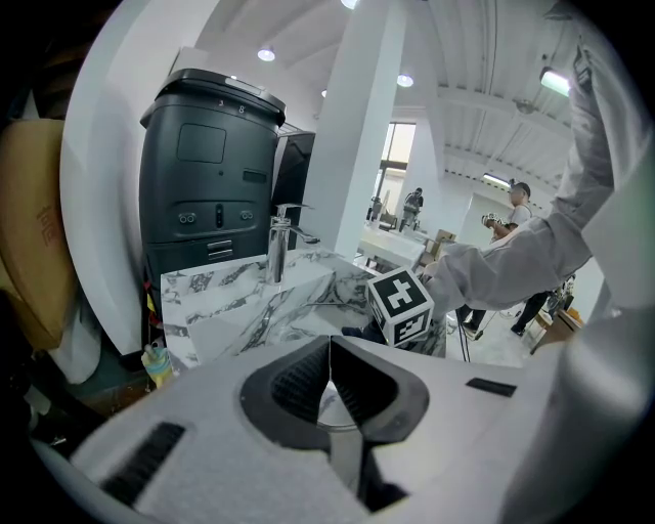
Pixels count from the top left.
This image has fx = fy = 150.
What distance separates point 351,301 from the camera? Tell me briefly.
The camera is separated from point 351,301 by 471mm.

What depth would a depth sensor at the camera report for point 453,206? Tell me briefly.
From the viewpoint of this photo, point 453,206 is 3724mm away.

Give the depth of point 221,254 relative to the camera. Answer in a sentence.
From where the picture was taken, point 221,254 is about 554mm away.

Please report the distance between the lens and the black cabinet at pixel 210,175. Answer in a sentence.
Along the camera's viewing axis, the black cabinet at pixel 210,175 is 410mm out.

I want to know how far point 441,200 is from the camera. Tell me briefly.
The camera sees point 441,200 at a depth of 3874mm.

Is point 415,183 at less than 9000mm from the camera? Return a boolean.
True

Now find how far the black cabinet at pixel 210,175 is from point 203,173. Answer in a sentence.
The segment joining point 203,173 and the black cabinet at pixel 210,175 has a length of 26mm.

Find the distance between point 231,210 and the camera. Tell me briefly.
Judging by eye, point 231,210 is 528mm from the camera.

